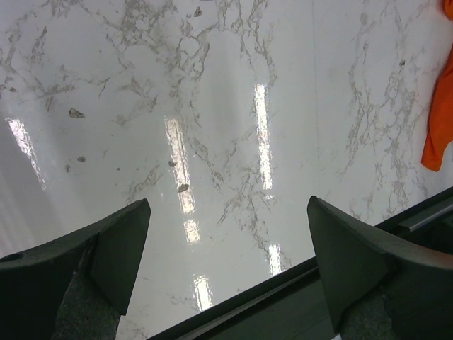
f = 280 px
> How far sideways must you move the gripper to be aligned with the orange cloth at <439, 136>, in cm? Reply in plain English.
I'd say 33.0cm right.
> From the tips of the fingers, how far forward along the approach axis is the orange cloth at <439, 136>, in cm? Reply in plain English.
Roughly 23.4cm.
